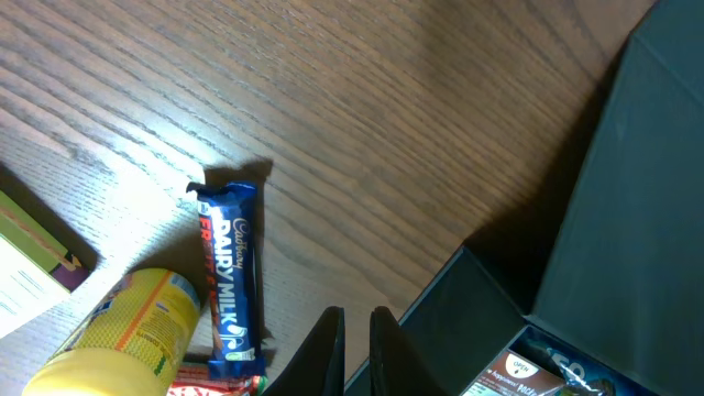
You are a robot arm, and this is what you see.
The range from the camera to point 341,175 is 0.225 m.
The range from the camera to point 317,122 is 0.211 m.
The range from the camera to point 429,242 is 0.249 m.
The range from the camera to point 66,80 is 0.189 m.
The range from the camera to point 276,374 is 0.277 m.
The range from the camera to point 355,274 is 0.252 m.
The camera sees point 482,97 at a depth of 0.217 m.
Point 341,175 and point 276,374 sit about 0.169 m from each other.
